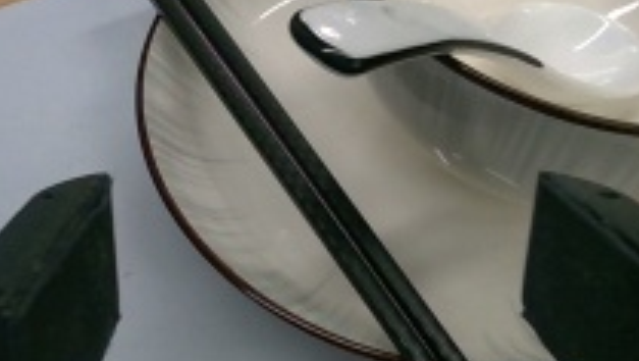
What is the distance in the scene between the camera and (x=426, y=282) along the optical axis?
6.91 inches

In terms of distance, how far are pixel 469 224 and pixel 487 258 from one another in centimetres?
1.1

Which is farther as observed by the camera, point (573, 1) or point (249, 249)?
point (573, 1)

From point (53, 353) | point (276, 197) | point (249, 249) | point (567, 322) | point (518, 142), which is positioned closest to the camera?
point (53, 353)

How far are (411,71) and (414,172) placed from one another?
6.2cm

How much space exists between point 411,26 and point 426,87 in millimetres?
21

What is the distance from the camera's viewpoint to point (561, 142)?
0.427ft

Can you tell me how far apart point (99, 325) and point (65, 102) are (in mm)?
147

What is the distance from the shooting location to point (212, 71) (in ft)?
0.591

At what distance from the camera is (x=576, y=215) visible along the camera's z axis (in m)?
0.091

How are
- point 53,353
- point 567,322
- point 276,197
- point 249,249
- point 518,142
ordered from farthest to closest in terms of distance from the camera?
1. point 276,197
2. point 249,249
3. point 518,142
4. point 567,322
5. point 53,353

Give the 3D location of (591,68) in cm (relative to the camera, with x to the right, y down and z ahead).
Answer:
(7.4, -3.1, 19.0)

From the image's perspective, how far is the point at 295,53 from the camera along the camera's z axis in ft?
0.721

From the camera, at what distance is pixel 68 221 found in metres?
0.084

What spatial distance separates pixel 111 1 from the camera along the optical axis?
252mm

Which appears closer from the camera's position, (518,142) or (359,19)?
(359,19)

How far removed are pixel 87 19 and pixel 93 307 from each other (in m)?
0.183

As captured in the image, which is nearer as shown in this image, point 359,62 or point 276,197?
point 359,62

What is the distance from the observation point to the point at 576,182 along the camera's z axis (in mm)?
97

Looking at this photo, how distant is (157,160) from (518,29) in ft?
0.351

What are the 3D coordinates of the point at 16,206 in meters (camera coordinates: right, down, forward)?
(-0.094, 0.008, 0.197)

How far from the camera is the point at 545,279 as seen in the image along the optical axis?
0.334 ft

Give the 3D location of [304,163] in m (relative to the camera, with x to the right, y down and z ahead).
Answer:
(-0.004, -0.004, 0.161)
